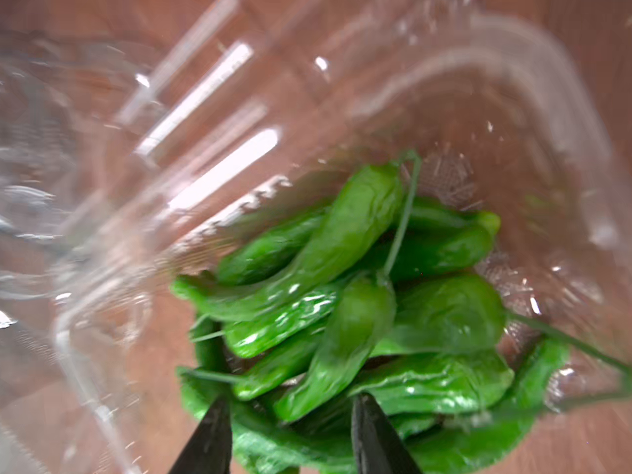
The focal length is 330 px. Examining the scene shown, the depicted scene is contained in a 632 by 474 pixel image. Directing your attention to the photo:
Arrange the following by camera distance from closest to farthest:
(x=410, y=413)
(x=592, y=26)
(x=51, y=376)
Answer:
1. (x=592, y=26)
2. (x=410, y=413)
3. (x=51, y=376)

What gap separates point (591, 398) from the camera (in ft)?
0.38

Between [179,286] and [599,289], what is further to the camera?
[179,286]

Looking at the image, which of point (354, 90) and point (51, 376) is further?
point (51, 376)

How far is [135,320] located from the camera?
18.8 centimetres

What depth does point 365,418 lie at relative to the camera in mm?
86

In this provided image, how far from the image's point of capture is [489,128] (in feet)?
0.35

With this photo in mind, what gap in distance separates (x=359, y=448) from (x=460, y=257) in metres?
0.06

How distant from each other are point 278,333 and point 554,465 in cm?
10.8

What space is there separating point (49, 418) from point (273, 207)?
0.853 ft

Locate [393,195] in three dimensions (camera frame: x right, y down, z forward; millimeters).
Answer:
(22, -11, 98)

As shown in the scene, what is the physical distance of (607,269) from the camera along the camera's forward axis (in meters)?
0.10

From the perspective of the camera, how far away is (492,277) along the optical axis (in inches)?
4.60

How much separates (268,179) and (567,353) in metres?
0.12

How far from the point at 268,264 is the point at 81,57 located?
0.14 metres

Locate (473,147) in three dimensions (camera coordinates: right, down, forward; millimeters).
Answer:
(51, -27, 110)

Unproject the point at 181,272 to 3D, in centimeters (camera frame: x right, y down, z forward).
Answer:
(-6.9, 1.6, 16.7)

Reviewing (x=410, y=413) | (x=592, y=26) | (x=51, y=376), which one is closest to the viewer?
(x=592, y=26)

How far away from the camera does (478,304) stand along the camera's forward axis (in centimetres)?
10.0

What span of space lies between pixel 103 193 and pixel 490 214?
7.24 inches

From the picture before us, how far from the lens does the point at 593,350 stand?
0.366ft

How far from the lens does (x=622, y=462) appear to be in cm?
11.6
